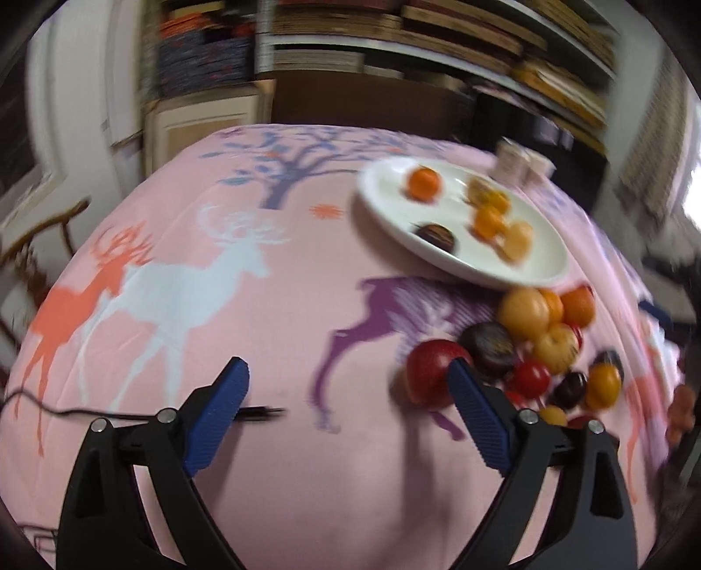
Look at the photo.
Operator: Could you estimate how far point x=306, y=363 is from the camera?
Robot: That's 0.157 m.
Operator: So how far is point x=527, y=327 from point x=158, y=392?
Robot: Straight line: 0.246 m.
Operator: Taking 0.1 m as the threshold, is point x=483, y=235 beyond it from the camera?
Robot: yes
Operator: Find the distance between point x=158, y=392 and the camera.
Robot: That's 0.123 m.
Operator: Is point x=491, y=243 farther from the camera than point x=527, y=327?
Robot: yes
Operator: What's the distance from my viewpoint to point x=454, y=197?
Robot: Depth: 0.329 m.
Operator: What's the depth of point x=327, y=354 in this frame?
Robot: It's 0.163 m away.
